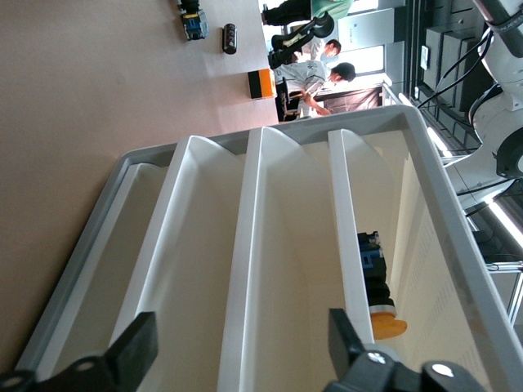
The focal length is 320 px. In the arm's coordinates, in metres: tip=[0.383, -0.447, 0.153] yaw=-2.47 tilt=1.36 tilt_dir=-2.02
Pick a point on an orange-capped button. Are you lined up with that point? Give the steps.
Orange-capped button: pixel (380, 303)
Spot straight below the gripper: (1, 323)
Offset right in the image ≈ 0.095 m
Offset up in the image ≈ 0.009 m
Image right, in the arm's axes = (cos(yaw), sin(yaw)) = (cos(-2.47), sin(-2.47)) = (-0.783, -0.622)
Image up, in the arm's axes = (-sin(yaw), cos(yaw)) = (0.622, -0.783)
Move = offset right × image right + offset up × image up = 0.095 × (-0.783, -0.622) + 0.009 × (0.622, -0.783) = (-0.069, -0.066) m
Target = tip + move = (0.383, -0.447) + (-0.069, -0.066) = (0.314, -0.513) m
Length of the move = √((-0.069)² + (-0.066)²) = 0.095 m
Lined up (within 0.02 m)? 0.095 ≥ 0.02, so no
